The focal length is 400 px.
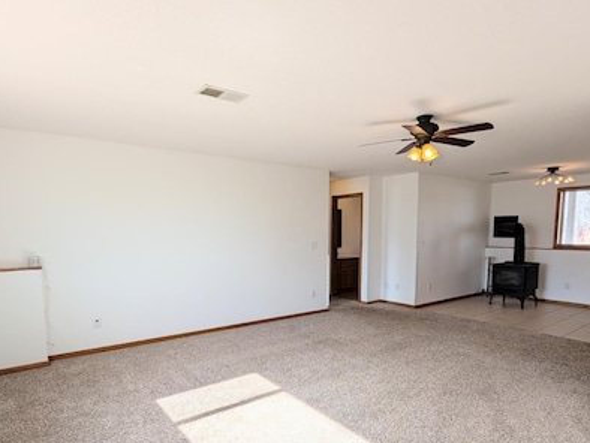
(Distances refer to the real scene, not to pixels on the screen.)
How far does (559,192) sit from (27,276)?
8178 millimetres

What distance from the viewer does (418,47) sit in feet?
7.28

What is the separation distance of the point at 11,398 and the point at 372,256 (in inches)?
219

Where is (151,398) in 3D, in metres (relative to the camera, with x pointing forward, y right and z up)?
(2.99, -1.15, -1.43)

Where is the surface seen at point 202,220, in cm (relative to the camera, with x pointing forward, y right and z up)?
(491, -115, -2)

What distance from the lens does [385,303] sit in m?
7.12

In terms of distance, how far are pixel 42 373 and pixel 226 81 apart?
3124 mm

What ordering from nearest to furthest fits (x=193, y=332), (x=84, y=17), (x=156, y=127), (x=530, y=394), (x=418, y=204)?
(x=84, y=17)
(x=530, y=394)
(x=156, y=127)
(x=193, y=332)
(x=418, y=204)

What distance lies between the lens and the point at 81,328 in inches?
159

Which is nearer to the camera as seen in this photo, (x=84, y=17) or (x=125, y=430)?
(x=84, y=17)

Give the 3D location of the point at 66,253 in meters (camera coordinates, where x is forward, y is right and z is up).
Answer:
(3.97, -2.35, -0.35)

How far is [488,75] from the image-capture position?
2601mm

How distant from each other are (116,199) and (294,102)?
236 cm

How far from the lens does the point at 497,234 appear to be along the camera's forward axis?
8.04 m

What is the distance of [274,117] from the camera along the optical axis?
3.44 m

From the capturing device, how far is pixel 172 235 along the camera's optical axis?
4.67 meters

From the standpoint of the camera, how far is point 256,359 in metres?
3.94

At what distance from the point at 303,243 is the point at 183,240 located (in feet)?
6.43

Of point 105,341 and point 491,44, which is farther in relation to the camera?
point 105,341

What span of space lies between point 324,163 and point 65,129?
3.24 m

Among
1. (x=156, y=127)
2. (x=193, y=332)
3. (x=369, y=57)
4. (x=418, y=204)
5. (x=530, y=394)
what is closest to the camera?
(x=369, y=57)

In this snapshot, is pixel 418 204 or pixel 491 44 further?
pixel 418 204

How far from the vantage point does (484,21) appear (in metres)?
1.97
